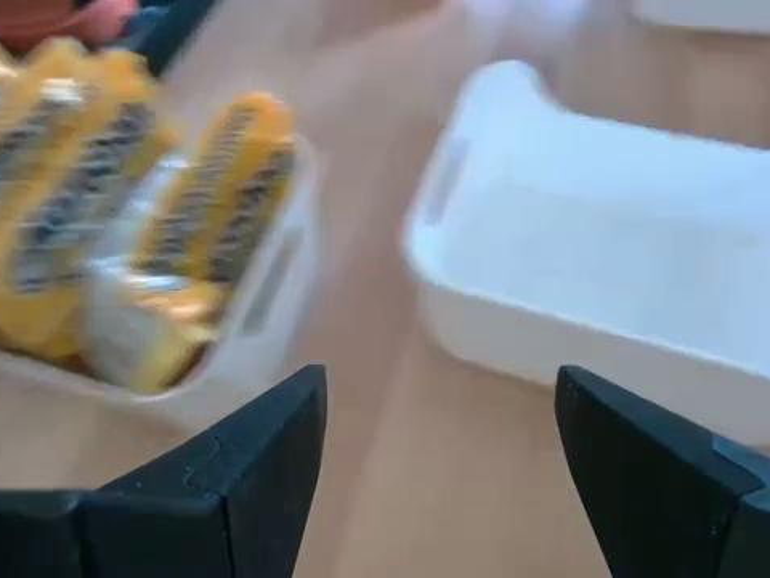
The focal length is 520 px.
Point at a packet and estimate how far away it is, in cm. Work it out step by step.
Pixel: (153, 329)
Endpoints: (148, 215), (242, 269)
Size in the image = sqrt((242 - 148)^2 + (269 - 215)^2) = 108 px
Actual size: about 4.0 cm
Depth = focal length * actual size / size in the image = 520 * 4.0 / 108 = 19.3 cm
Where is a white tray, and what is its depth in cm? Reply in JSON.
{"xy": [652, 256], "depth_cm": 28.9}
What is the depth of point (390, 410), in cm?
25.6
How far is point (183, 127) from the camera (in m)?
0.37
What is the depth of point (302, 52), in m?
0.40
